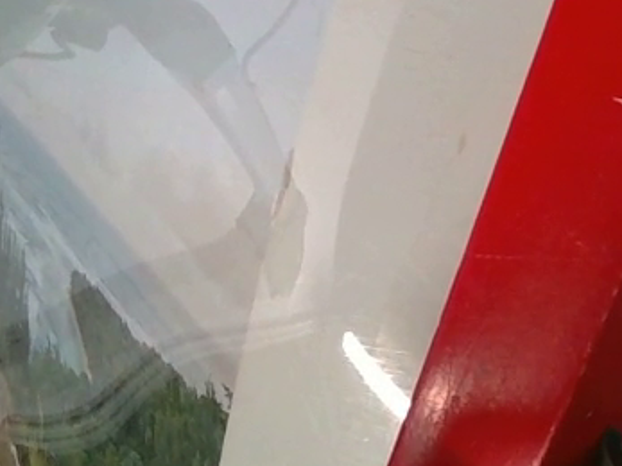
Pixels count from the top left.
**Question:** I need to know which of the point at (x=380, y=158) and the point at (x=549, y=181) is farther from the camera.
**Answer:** the point at (x=380, y=158)

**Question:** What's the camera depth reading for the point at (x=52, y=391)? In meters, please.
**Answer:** 0.238 m

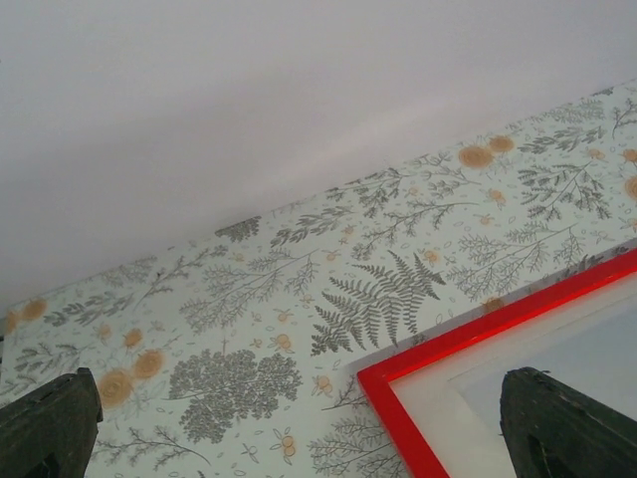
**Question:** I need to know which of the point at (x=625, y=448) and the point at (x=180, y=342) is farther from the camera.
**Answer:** the point at (x=180, y=342)

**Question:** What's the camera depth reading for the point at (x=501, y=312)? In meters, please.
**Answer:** 0.413 m

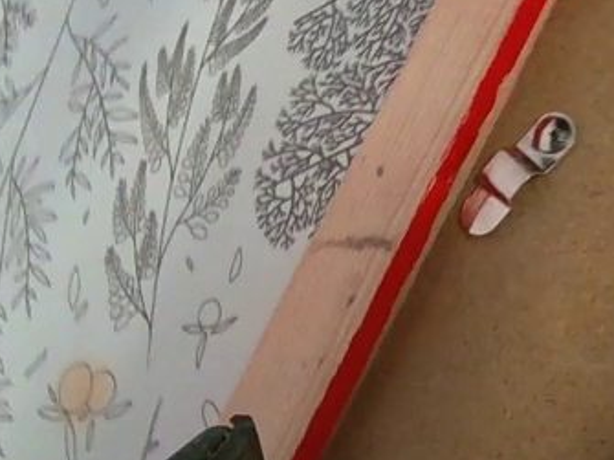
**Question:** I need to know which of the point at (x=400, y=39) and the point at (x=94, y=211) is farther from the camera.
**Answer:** the point at (x=94, y=211)

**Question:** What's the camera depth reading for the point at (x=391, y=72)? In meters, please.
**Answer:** 0.152 m

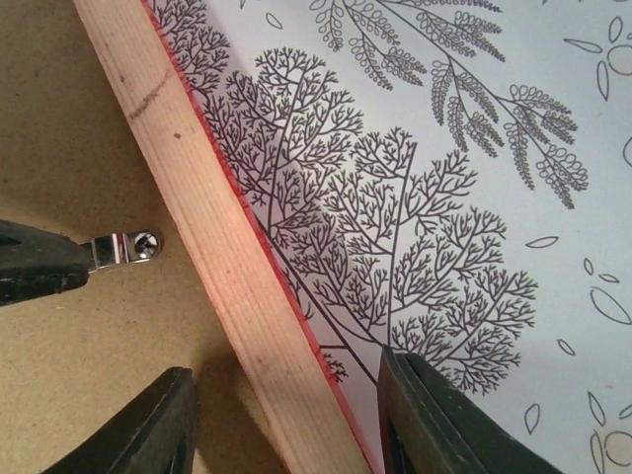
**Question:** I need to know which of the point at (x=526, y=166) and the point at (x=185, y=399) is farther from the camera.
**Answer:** the point at (x=526, y=166)

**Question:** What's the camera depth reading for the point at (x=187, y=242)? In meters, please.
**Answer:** 0.091 m

